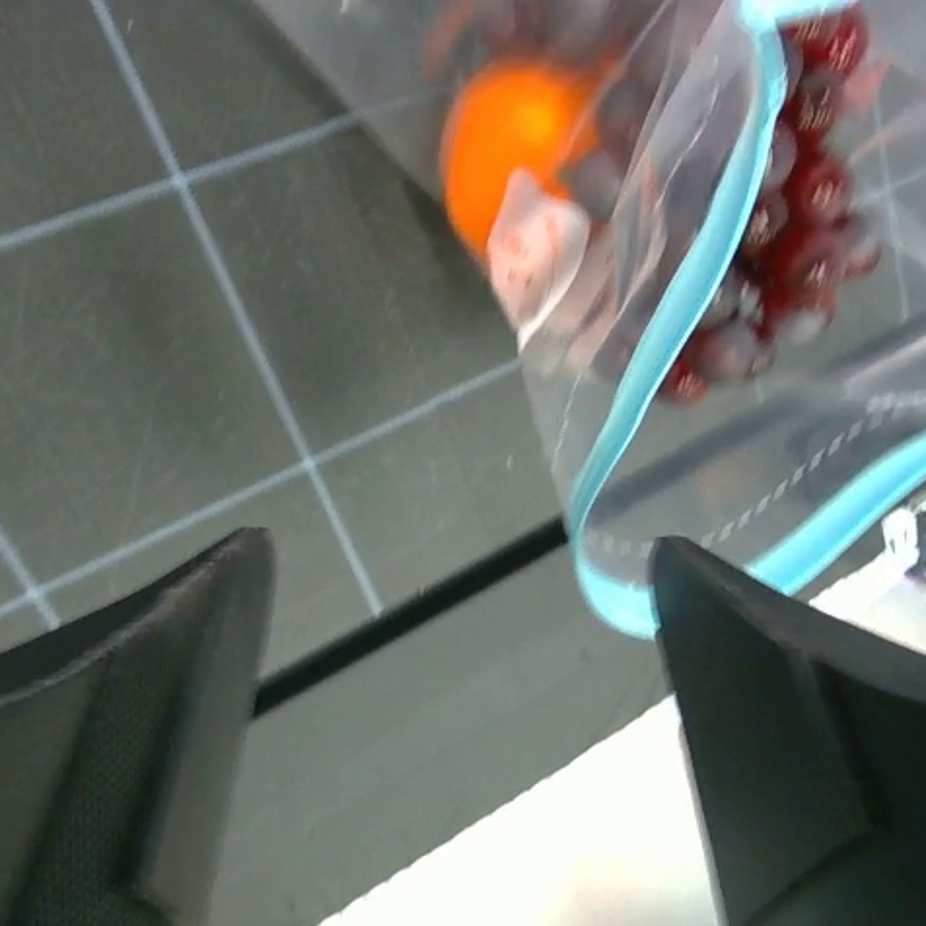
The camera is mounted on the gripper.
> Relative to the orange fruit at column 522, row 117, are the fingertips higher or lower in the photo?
Lower
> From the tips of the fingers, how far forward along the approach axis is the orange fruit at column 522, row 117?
15 cm
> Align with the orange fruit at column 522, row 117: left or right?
Right
